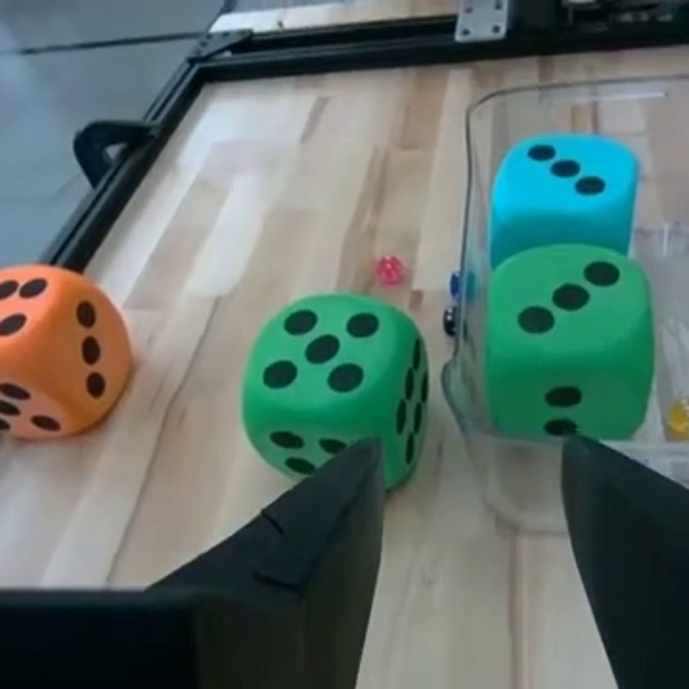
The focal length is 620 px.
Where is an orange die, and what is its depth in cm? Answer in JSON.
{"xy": [25, 351], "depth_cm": 33.5}
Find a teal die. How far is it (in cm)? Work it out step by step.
Pixel: (571, 173)
Edges: (492, 200), (634, 200)
Apparent size = 634 - 492 = 142 px
Actual size ≈ 7.7 cm
Depth = focal length · actual size / apparent size = 620 · 7.7 / 142 = 33.6 cm
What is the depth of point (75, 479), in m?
0.367
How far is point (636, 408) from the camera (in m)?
0.292
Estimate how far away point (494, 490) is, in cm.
32.6
